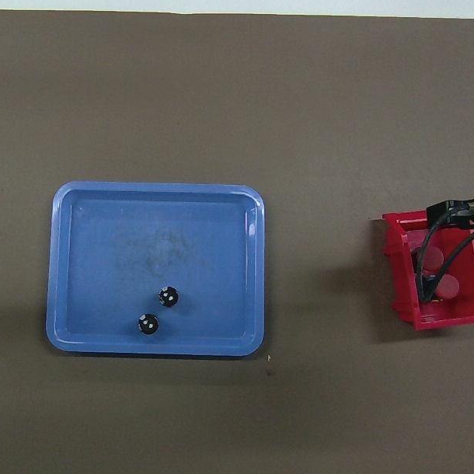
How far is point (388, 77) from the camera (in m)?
0.888
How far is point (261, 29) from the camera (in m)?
0.893
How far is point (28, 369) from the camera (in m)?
0.837
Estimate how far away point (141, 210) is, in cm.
86.0
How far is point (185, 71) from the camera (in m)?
0.889
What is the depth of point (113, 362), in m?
0.839
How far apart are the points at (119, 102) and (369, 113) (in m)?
0.416
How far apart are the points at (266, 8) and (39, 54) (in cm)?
39.1
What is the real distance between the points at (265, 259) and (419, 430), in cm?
35.4
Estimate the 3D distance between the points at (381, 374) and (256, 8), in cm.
63.4
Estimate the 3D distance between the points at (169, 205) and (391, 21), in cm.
48.9
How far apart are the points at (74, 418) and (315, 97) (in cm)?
64.6
